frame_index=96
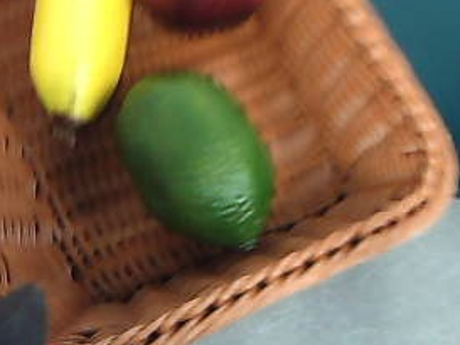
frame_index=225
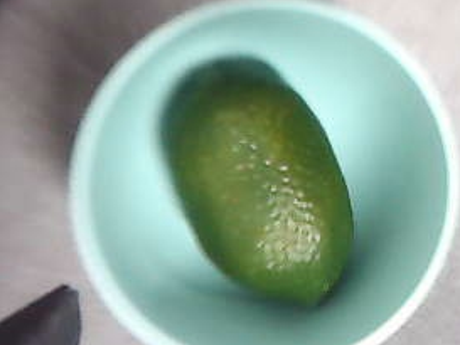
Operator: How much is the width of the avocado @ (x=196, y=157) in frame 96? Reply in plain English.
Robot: Looks like 5.4 centimeters.
